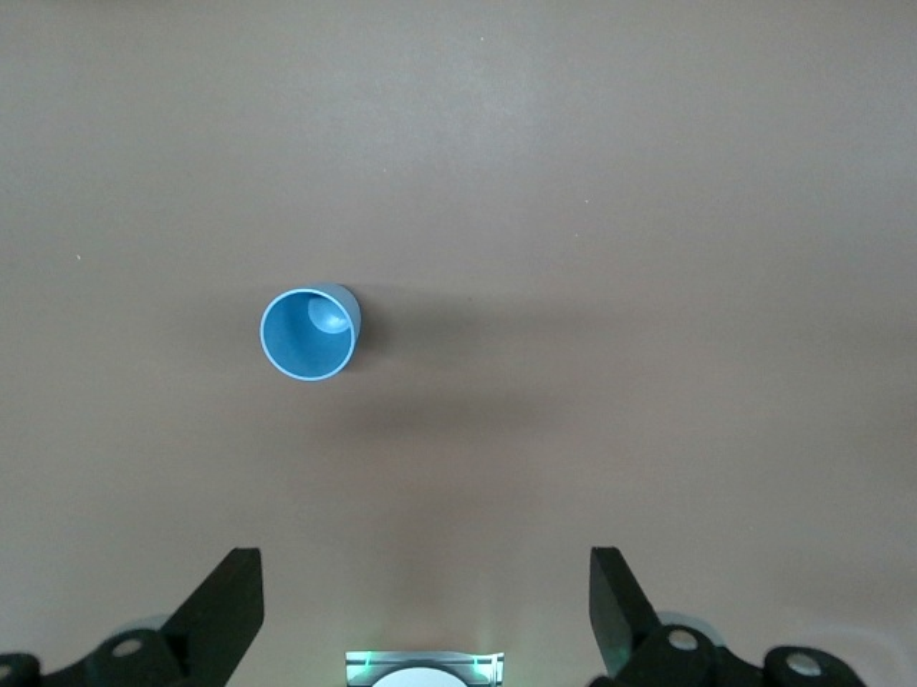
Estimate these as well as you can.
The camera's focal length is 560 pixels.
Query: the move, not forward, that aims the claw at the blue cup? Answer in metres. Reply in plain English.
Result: The lateral and vertical move bringing the gripper in line with the blue cup is 0.140 metres left and 0.052 metres up.
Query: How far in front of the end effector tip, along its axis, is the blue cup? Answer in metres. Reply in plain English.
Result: In the gripper's forward direction, the gap from the tips to the blue cup measures 0.387 metres.
